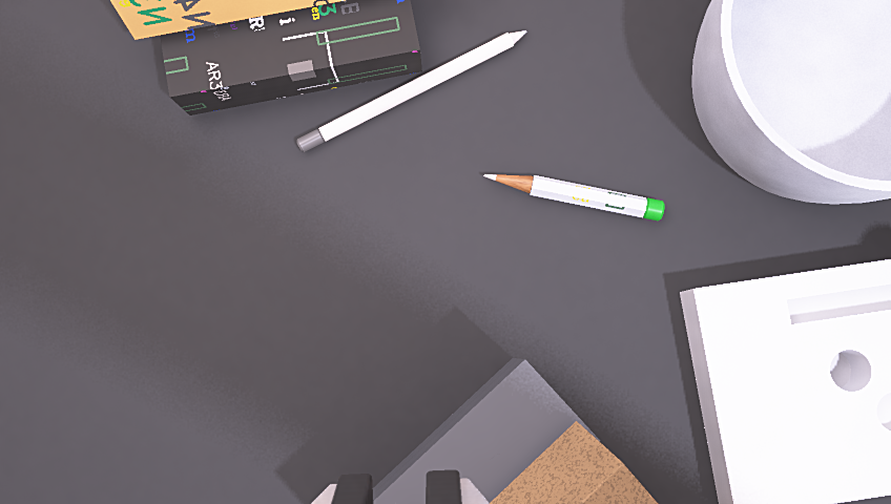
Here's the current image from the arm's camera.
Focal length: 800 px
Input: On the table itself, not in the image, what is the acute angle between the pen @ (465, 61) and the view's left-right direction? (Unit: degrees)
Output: 28°.
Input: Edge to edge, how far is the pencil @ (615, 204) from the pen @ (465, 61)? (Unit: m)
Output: 0.05 metres.
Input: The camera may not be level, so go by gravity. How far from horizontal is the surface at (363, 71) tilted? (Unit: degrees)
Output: 90°.
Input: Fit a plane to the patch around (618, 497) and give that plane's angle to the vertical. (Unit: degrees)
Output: 66°.
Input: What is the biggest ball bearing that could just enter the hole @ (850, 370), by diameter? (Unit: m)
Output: 0.02 metres.
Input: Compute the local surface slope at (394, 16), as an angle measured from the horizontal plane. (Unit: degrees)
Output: 0°.
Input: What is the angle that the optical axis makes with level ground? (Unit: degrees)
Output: 83°.
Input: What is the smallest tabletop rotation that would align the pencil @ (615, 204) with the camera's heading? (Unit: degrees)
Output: 77°.
